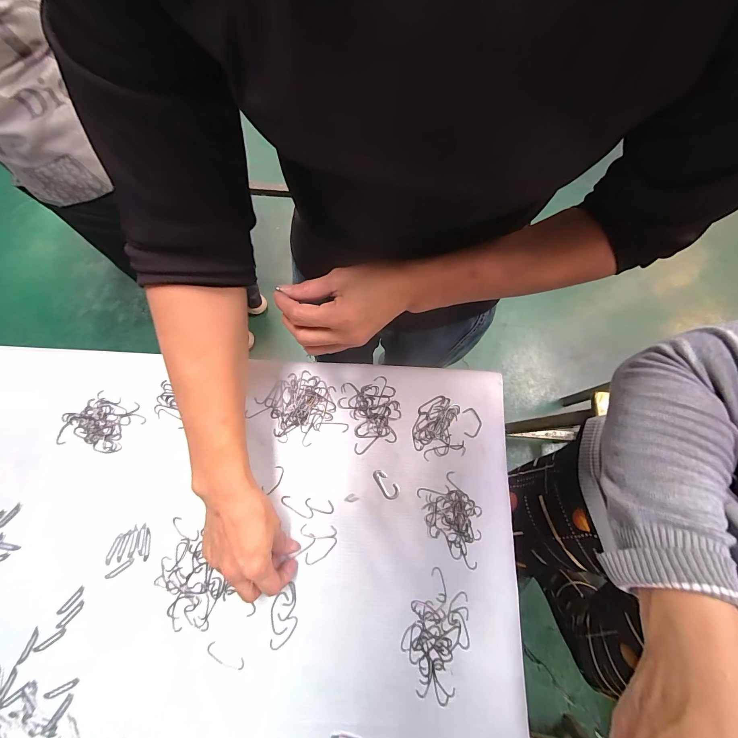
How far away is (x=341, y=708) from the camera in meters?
0.32

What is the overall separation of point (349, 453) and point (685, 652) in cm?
29.6

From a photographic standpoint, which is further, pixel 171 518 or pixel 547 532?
pixel 547 532

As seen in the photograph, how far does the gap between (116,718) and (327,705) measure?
8.03 inches

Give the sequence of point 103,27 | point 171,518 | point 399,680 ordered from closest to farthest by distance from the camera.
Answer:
1. point 103,27
2. point 399,680
3. point 171,518

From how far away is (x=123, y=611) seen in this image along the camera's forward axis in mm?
336

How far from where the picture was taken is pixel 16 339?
49.58 inches

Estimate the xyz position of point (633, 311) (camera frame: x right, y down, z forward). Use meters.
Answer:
(1.224, -0.266, 1.478)

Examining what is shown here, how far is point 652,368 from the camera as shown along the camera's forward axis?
27.1 centimetres

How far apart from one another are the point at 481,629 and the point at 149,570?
0.36 metres

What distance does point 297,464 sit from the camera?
38.4 cm

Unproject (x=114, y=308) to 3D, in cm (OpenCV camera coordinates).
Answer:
(-104.6, -25.1, 131.1)

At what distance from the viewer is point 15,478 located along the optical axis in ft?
1.22

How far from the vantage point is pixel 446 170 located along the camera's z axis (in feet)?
0.93

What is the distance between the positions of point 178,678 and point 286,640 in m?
0.11

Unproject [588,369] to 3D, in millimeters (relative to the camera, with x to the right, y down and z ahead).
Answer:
(903, 1, 1310)

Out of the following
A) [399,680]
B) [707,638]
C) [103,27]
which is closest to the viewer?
[103,27]

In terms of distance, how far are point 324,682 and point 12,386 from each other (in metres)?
0.50

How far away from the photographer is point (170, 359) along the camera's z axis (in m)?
0.27

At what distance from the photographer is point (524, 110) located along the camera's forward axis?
0.773 feet

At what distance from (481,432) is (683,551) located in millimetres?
209

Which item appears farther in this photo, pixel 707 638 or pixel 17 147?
pixel 17 147
